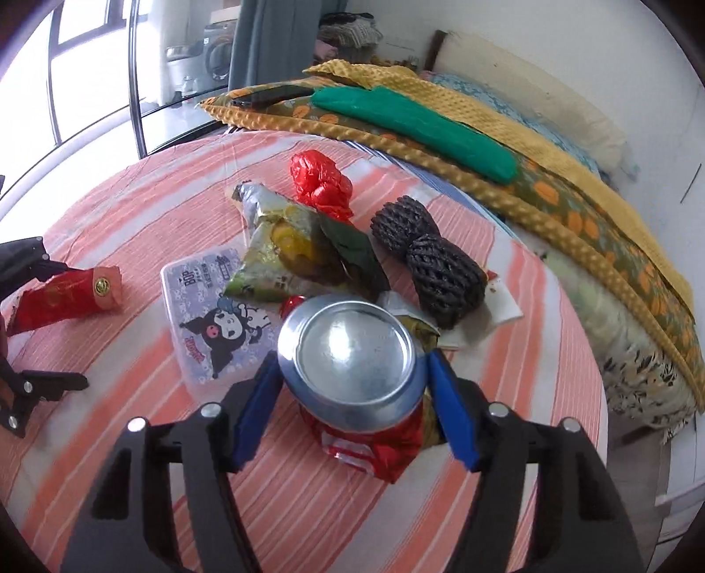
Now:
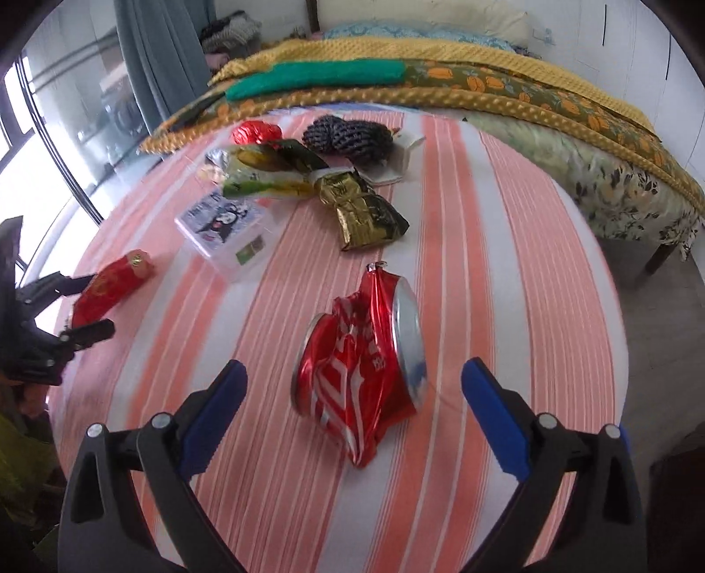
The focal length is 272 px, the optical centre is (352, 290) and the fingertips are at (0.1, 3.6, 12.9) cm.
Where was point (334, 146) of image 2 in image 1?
[408, 263]
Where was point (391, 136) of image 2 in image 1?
[484, 291]
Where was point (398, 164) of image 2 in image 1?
[473, 330]
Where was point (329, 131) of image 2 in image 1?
[412, 237]
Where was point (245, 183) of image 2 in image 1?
[264, 289]
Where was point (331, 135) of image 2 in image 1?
[411, 245]
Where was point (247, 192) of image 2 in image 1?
[265, 300]
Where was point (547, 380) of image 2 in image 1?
out of view
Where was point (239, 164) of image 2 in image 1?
[268, 249]
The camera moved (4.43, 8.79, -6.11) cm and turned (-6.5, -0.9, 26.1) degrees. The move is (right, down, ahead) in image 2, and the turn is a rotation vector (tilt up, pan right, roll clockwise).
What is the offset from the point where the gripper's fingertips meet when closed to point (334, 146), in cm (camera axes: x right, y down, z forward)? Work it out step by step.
Same point in image 1: (408, 263)
Lens distortion: too large to triangulate
Depth by eye ≈ 24.0 cm
Right of the camera ≈ -1.8 cm
Down from the camera ≈ -14.1 cm
From the fingertips = (right, down, depth) − fingertips = (-1.8, -14.1, 24.0) − (0.1, 3.6, 12.9) = (-1.9, -17.7, 11.1) cm
Between the fingers? no
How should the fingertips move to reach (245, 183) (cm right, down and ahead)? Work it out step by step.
Same point in image 1: (264, 289)
Lens distortion: too large to triangulate
Depth by eye ≈ 18.8 cm
Right of the camera ≈ -8.4 cm
Down from the camera ≈ -8.4 cm
From the fingertips = (right, down, depth) − fingertips = (-8.4, -8.4, 18.8) − (0.1, 3.6, 12.9) = (-8.5, -12.0, 5.9) cm
Between the fingers? no
